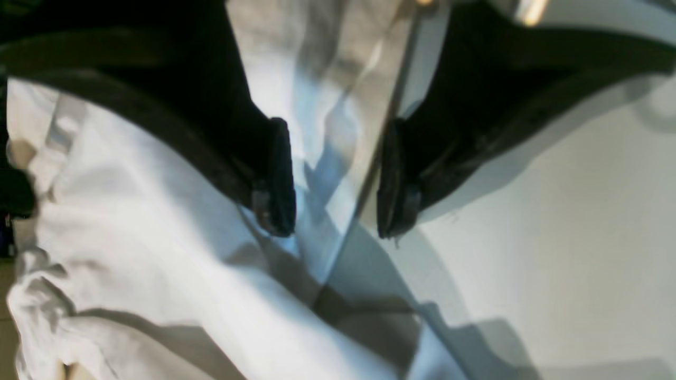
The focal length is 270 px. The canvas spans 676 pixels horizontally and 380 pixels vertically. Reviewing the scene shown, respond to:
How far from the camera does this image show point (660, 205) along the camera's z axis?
0.076 m

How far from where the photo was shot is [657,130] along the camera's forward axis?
7.9 cm

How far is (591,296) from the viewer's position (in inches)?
3.32

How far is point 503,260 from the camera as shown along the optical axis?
9.6 centimetres

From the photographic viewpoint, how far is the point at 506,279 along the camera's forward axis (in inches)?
3.76

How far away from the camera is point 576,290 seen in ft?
0.284

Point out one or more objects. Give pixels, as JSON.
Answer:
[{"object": "bare table", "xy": [554, 211]}]

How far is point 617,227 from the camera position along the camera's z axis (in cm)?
8.3
